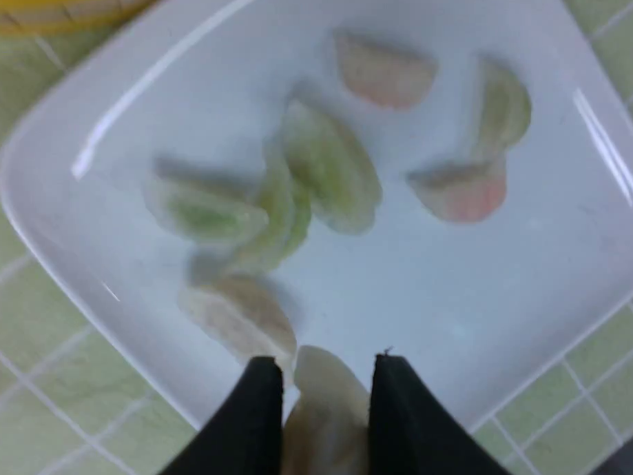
> Tell me: the surface at (92, 98) or the surface at (580, 109), which is nearer the camera?
The surface at (92, 98)
> What's the range from the camera to the surface at (202, 88)? Report lengths in centimetres.
24.8 cm
> What is the distance between the camera and the surface at (135, 132)? Report lengths in centimetres.
24.2 cm
> The surface at (154, 324) or the surface at (560, 205), which one's closer?
The surface at (154, 324)
